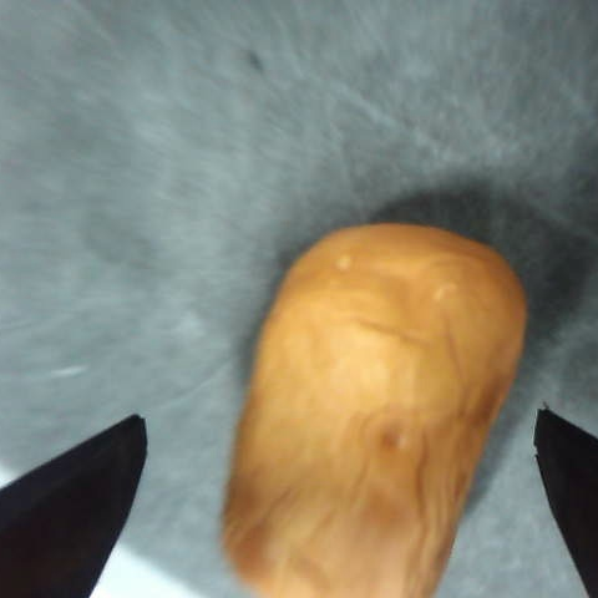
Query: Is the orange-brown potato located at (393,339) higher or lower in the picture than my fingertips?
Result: Higher
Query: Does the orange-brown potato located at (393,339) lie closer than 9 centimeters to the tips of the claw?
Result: Yes
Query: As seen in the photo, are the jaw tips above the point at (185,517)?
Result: Yes
